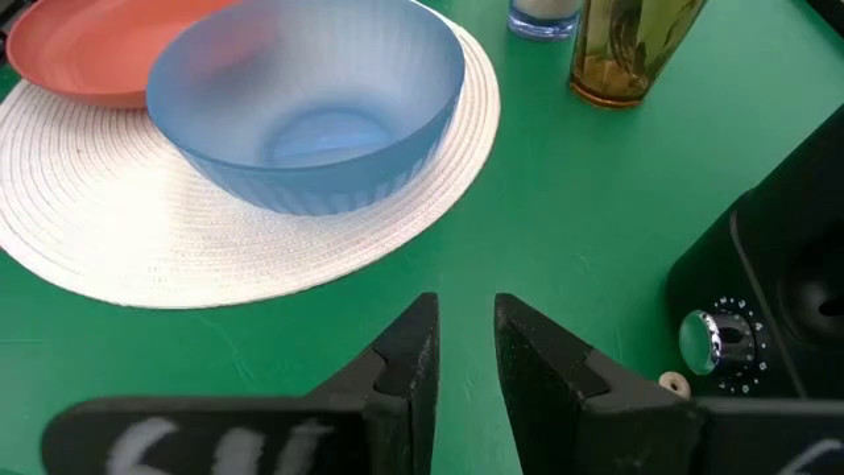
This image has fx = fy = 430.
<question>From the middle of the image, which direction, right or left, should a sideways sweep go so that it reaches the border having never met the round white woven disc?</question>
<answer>right</answer>
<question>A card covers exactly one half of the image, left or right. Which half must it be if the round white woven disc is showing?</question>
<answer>right</answer>
